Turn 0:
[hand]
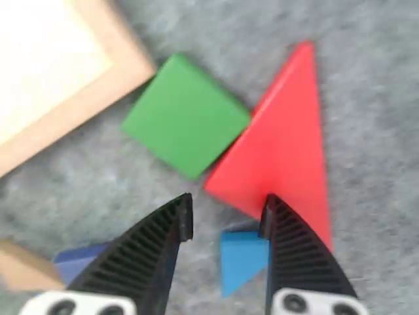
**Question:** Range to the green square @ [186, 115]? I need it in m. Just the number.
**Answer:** 0.11

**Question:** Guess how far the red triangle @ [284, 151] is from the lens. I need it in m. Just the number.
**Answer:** 0.12

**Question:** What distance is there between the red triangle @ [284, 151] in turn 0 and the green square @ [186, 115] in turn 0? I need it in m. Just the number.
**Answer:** 0.04

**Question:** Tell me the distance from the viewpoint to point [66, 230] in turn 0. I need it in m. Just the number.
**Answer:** 0.14

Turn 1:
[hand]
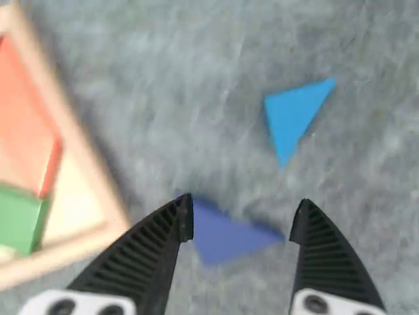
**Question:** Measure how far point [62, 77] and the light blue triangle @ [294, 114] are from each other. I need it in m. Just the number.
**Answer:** 0.12

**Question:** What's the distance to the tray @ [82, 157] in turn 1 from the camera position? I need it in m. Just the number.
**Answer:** 0.15

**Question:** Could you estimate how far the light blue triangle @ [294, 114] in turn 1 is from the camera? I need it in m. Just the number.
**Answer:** 0.15

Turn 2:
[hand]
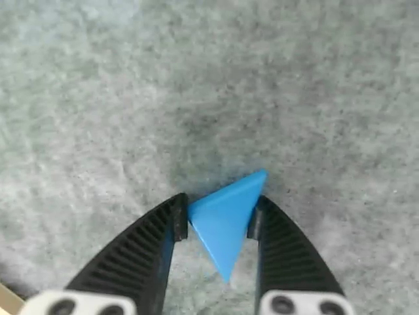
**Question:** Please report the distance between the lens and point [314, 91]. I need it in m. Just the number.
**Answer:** 0.10

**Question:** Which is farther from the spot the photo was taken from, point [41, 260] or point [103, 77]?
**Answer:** point [41, 260]

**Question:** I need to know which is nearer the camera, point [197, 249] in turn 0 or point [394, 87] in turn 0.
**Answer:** point [394, 87] in turn 0

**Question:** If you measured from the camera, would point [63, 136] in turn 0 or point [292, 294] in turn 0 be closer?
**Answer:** point [292, 294] in turn 0

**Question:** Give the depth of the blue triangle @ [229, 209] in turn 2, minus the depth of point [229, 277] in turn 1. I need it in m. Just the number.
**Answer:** -0.06

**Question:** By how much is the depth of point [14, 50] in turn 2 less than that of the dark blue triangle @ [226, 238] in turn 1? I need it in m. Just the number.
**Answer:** 0.07

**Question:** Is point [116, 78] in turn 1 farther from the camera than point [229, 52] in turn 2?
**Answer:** Yes

